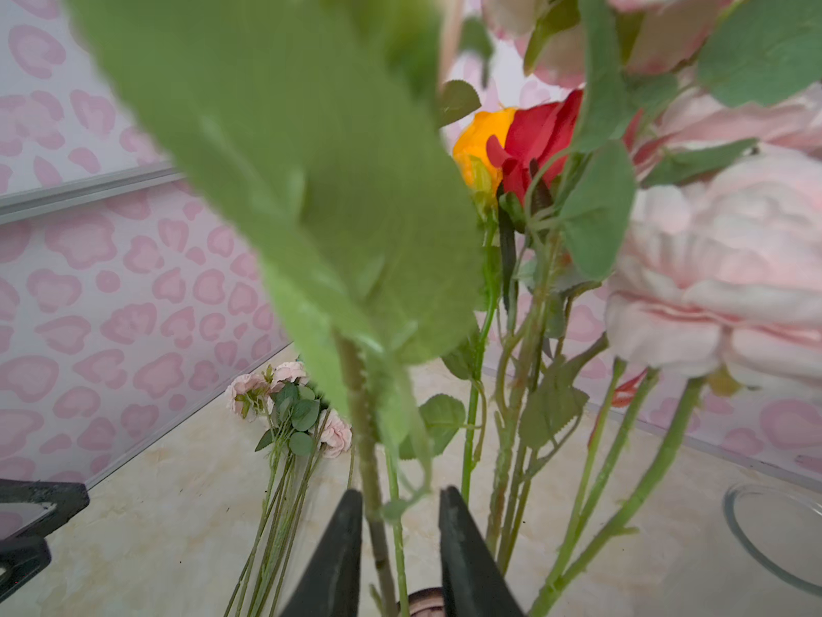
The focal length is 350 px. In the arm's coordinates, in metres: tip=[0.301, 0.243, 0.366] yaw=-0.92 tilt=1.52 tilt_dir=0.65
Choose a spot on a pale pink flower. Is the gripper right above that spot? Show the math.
Pale pink flower: at (752, 281)
Spot straight below the gripper: (394, 507)
Offset right in the image ≈ 0.082 m
Offset up in the image ≈ 0.008 m
Image right, in the arm's axes = (cos(yaw), sin(yaw)) = (cos(-0.92), sin(-0.92)) = (0.606, -0.796)
Image up, in the arm's axes = (-sin(yaw), cos(yaw)) = (0.796, 0.606)
Move = offset right * image right + offset up * image up = 0.082 * (0.606, -0.796) + 0.008 * (0.796, 0.606) = (0.056, -0.060) m
Target = tip + move = (0.301, 0.243) + (0.056, -0.060) = (0.357, 0.183) m
Distance to move = sqrt(0.056^2 + (-0.060)^2) = 0.082 m
Lined up (within 0.02 m)? 0.082 >= 0.02, so no
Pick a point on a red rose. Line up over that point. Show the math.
Red rose: at (540, 133)
Spot straight below the gripper: (394, 507)
Offset right in the image ≈ 0.074 m
Offset up in the image ≈ 0.109 m
Image right, in the arm's axes = (cos(yaw), sin(yaw)) = (cos(-0.92), sin(-0.92)) = (0.606, -0.796)
Image up, in the arm's axes = (-sin(yaw), cos(yaw)) = (0.796, 0.606)
Move = offset right * image right + offset up * image up = 0.074 * (0.606, -0.796) + 0.109 * (0.796, 0.606) = (0.132, 0.007) m
Target = tip + move = (0.301, 0.243) + (0.132, 0.007) = (0.433, 0.250) m
Distance to move = sqrt(0.132^2 + 0.007^2) = 0.132 m
Already lined up (within 0.02 m)? 0.132 >= 0.02, so no
